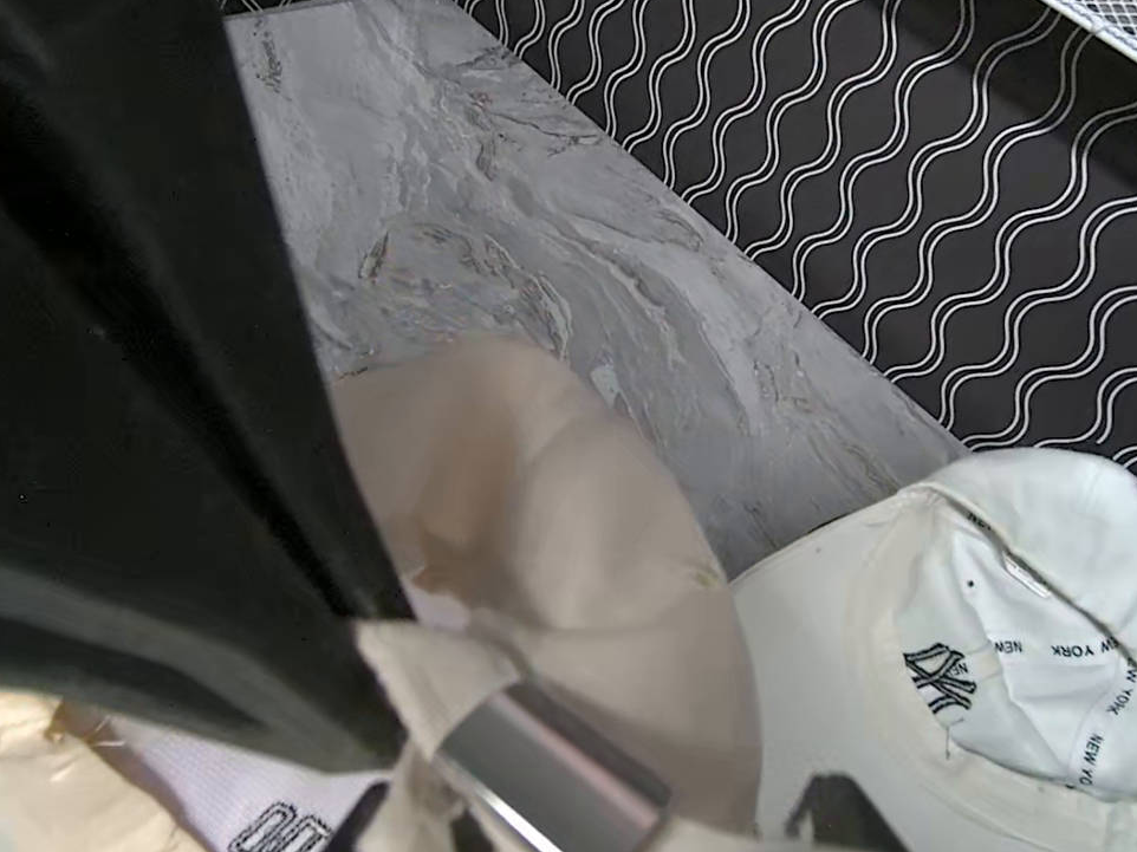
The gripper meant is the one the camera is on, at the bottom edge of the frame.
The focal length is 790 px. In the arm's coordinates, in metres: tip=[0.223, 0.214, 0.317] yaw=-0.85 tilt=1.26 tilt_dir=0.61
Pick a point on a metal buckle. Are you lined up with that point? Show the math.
Metal buckle: at (547, 787)
Going straight down, the gripper lands at: (622, 826)
Offset right in the image ≈ -0.015 m
Offset up in the image ≈ -0.003 m
Image right, in the arm's axes = (cos(yaw), sin(yaw)) = (cos(-0.85), sin(-0.85)) = (0.660, -0.751)
Image up, in the arm's axes = (-sin(yaw), cos(yaw)) = (0.751, 0.660)
Move = offset right × image right + offset up × image up = -0.015 × (0.660, -0.751) + (-0.003) × (0.751, 0.660) = (-0.012, 0.009) m
Goal = tip + move = (0.223, 0.214) + (-0.012, 0.009) = (0.211, 0.223) m
Length of the move = √((-0.012)² + 0.009²) = 0.015 m
Lined up (within 0.02 m)? 0.015 < 0.02, so yes
